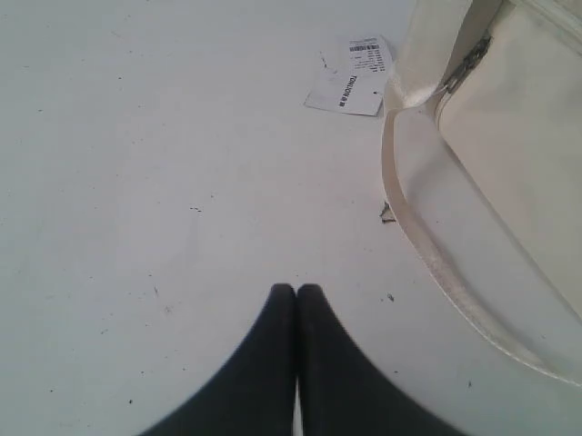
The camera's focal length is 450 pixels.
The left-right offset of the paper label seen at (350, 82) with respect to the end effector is 0.055 metres right.
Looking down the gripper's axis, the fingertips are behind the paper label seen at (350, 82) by 0.329 metres.
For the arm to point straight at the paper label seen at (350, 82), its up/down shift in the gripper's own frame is 0.026 metres up.
